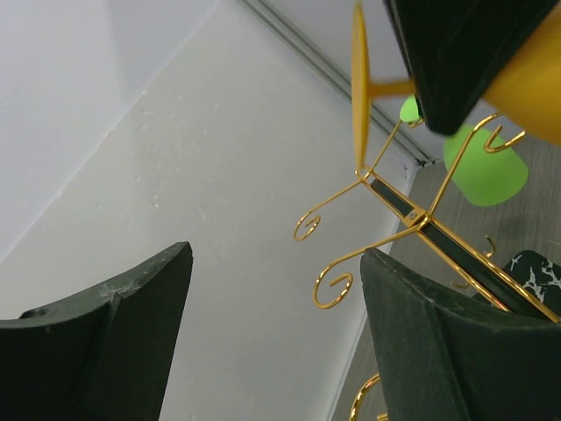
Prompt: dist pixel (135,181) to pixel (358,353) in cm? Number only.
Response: 50.5

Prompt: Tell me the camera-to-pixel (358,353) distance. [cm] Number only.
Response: 64.8

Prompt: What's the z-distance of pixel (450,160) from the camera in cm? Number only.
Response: 44.9

